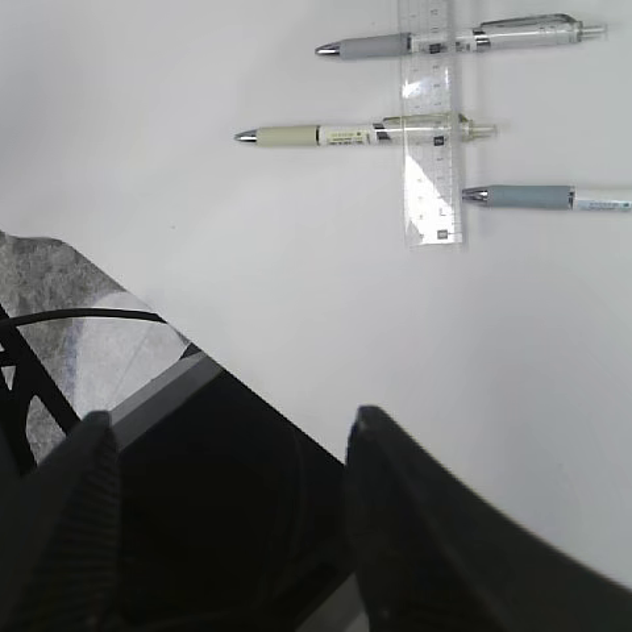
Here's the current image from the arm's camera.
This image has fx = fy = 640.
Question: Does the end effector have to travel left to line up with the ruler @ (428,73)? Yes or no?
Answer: No.

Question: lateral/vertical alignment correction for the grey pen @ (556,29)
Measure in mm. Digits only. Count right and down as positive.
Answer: 172, -57

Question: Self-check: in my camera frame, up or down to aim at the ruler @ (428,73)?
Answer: up

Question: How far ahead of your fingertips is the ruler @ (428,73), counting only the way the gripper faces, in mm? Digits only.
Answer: 271

